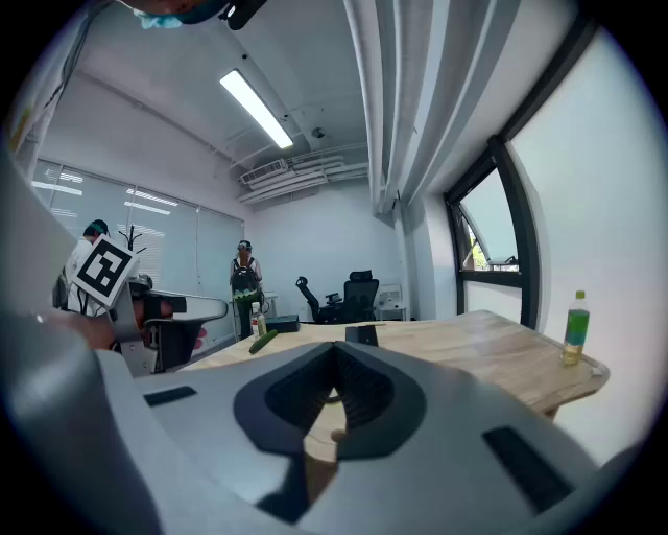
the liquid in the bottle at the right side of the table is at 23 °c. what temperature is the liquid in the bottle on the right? 23 °c
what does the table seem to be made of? the table looks like it's made of light-coloured wood.
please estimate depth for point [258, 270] That's 2.00 metres.
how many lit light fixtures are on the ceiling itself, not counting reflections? just one
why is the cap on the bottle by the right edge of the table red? the cap on that bottle is actually green, not red.
